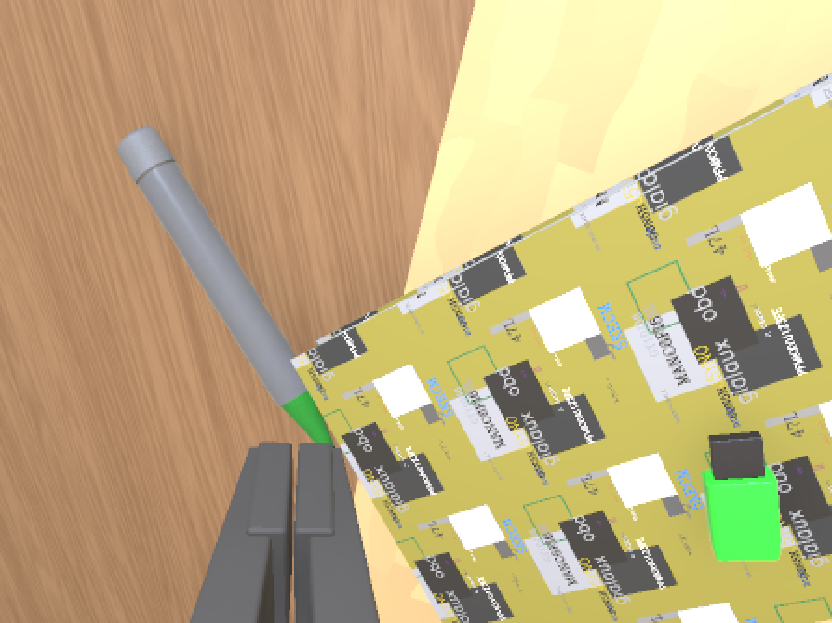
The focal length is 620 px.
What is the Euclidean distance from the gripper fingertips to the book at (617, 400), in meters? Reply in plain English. Straight-line range from the fingertips to the book at (617, 400): 0.11 meters.
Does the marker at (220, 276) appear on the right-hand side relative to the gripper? No
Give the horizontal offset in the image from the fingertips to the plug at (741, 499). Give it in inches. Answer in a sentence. Centering the tool tip on the plug at (741, 499) calls for a sideways translation of 5 inches to the right.
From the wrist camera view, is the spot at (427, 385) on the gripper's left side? No
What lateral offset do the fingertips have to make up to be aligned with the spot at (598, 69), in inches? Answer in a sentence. Measured sideways from the fingers, the position of the spot at (598, 69) is 3 inches to the right.
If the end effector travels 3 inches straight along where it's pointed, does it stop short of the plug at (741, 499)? No
